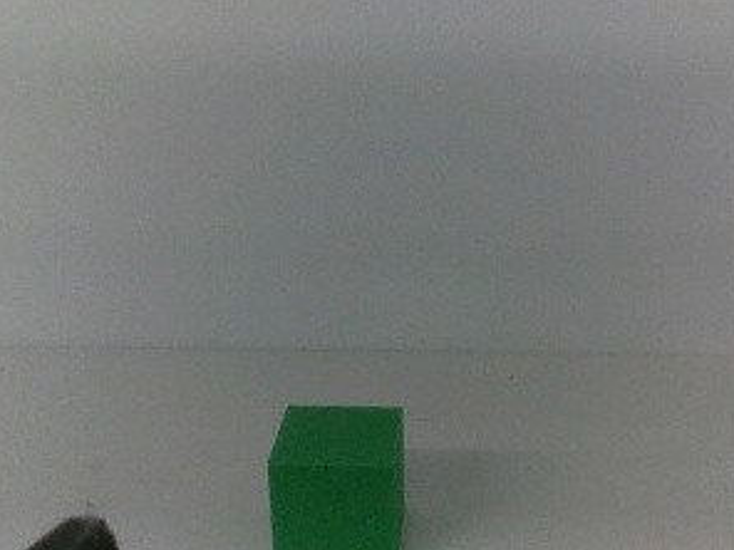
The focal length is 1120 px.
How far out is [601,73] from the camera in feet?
2.00

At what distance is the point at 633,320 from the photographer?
0.66 metres

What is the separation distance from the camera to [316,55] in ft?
2.00

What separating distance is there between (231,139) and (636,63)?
225mm

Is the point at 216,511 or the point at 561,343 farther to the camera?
the point at 561,343

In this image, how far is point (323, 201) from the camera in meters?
0.64

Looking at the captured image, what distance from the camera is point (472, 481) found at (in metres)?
0.53

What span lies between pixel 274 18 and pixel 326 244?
0.424ft

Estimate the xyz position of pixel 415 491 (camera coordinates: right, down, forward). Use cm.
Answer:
(2.3, 10.1, 52.0)

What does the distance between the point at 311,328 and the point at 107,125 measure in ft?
0.54

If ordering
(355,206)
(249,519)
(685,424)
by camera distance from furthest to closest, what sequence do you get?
(355,206) → (685,424) → (249,519)

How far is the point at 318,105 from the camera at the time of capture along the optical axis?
2.035 ft

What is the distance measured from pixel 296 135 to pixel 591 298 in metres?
0.20

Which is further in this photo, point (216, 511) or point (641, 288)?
point (641, 288)

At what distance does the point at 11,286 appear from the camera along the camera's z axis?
2.184 feet

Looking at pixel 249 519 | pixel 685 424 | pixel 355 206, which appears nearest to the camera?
pixel 249 519

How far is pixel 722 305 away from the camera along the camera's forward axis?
653 millimetres

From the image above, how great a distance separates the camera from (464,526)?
0.49 metres

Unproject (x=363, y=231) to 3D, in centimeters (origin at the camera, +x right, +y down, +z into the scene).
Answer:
(-0.2, -2.5, 64.5)

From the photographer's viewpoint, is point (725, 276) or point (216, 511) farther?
point (725, 276)

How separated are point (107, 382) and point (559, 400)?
0.818 feet

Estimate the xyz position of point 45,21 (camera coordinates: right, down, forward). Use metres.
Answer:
(-0.171, -0.136, 0.610)

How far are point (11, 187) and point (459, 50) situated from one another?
0.26m
